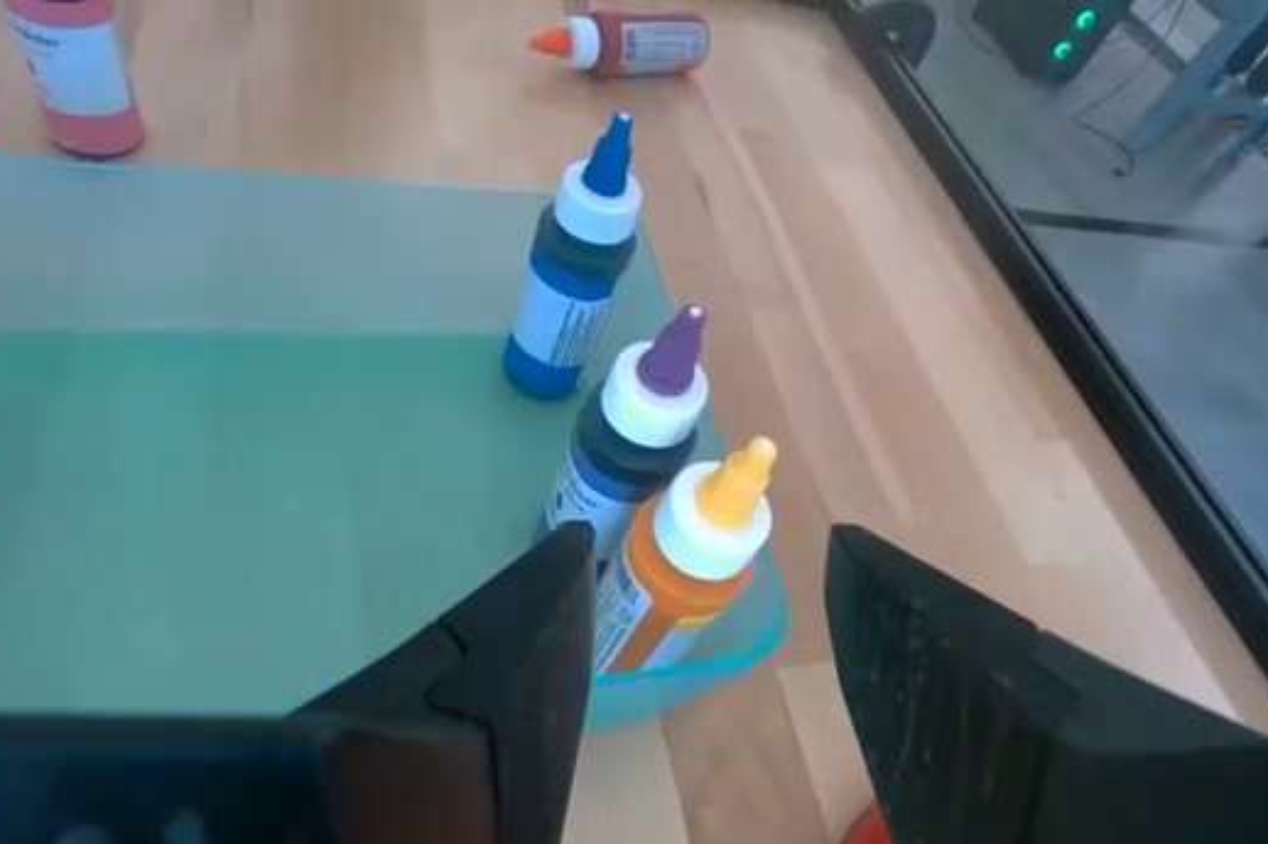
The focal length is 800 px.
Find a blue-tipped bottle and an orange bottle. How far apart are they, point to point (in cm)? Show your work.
Blue-tipped bottle: pixel (582, 246), depth ≈ 26.7 cm
Orange bottle: pixel (680, 567), depth ≈ 20.2 cm
Difference across the image ≈ 10.1 cm
Depth difference = 26.7 − 20.2 = 6.5 cm
Distance = √(difference across the image² + depth difference²) = √(10.1² + 6.5²) = 12.0 cm
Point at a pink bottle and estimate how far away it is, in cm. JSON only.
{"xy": [77, 96], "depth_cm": 31.1}
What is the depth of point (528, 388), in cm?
32.1
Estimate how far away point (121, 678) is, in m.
0.22
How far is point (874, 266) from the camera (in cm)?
45.8
